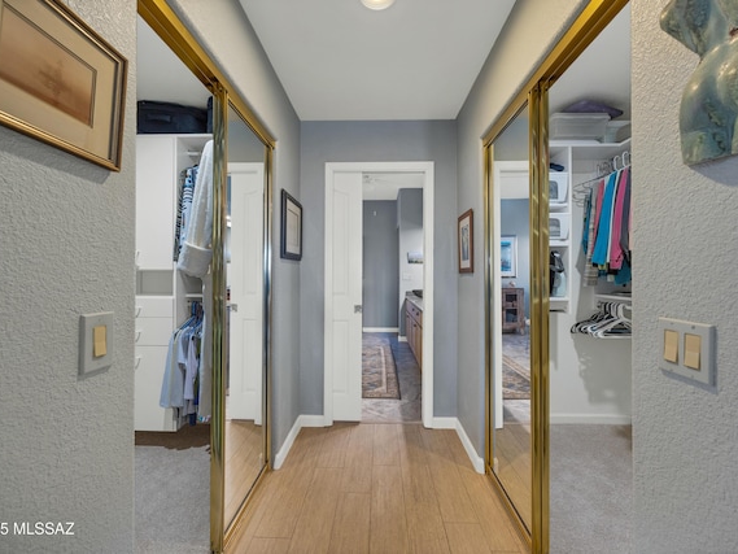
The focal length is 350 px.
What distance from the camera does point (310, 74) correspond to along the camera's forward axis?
229cm

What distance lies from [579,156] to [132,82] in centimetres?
216

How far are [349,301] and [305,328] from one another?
17.1 inches

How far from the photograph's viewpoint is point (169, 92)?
1.50 m

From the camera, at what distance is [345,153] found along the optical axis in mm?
2931

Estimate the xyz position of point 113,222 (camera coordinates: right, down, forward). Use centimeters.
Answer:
(-61, -13, 85)

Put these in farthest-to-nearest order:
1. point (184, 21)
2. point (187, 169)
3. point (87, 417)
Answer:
point (187, 169) → point (184, 21) → point (87, 417)

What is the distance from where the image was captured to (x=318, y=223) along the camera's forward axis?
2946 mm

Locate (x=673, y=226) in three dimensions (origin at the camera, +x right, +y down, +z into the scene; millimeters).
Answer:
(663, -110, 744)

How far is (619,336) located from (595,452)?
0.72m

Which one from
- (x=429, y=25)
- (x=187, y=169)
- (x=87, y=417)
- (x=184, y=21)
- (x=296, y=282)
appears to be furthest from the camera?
(x=296, y=282)

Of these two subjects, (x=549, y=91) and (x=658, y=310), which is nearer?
(x=658, y=310)

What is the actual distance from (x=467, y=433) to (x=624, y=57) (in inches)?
95.1

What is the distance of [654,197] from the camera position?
798mm

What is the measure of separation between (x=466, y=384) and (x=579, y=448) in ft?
2.52

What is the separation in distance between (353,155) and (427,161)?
620mm

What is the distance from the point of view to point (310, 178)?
2.94m

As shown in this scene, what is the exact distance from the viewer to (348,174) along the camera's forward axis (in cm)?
299

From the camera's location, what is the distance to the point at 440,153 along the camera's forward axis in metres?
2.91

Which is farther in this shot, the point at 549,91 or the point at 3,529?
the point at 549,91

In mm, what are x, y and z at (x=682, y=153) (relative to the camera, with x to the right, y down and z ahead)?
(642, -252, 699)

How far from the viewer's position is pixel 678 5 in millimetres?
683

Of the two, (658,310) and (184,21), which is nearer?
(658,310)
